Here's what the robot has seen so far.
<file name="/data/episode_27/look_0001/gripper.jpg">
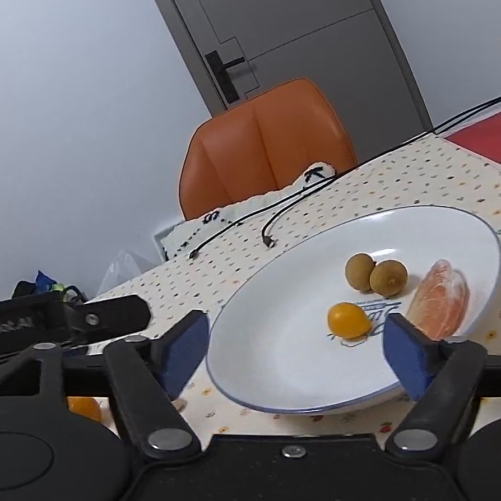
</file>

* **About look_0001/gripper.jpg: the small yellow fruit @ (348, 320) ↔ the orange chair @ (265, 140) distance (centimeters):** 80.8
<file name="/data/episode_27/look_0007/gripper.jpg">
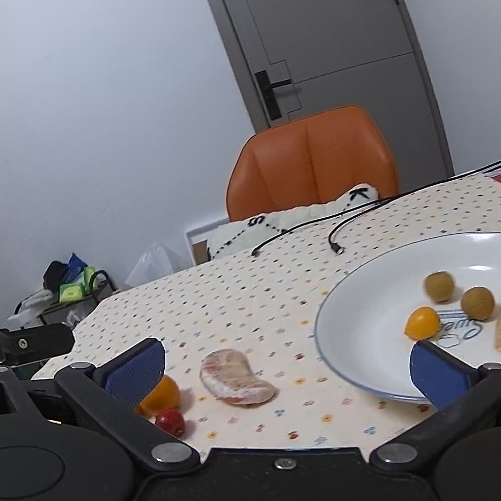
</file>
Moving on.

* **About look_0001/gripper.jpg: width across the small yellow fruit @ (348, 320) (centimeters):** 2.5
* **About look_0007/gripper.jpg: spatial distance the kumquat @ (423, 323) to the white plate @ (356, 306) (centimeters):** 6.7
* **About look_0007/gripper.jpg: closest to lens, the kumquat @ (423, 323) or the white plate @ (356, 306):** kumquat
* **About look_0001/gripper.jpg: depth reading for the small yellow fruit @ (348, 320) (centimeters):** 26.6
